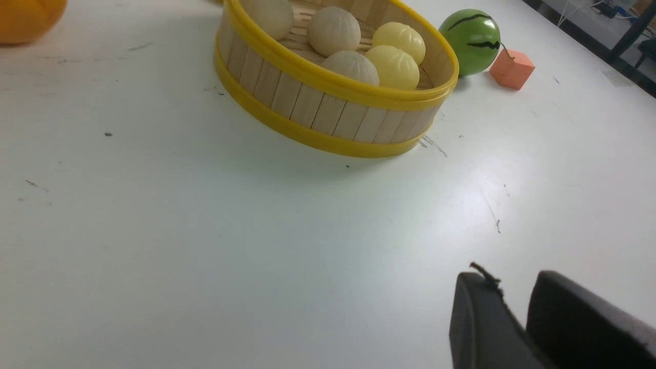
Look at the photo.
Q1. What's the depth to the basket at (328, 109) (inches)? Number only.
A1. 14.1

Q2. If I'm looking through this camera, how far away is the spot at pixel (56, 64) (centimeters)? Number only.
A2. 34.1

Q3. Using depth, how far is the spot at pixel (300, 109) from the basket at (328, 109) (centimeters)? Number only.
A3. 2.3

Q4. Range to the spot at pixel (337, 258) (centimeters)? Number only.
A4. 30.8

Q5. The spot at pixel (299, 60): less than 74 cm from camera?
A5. Yes

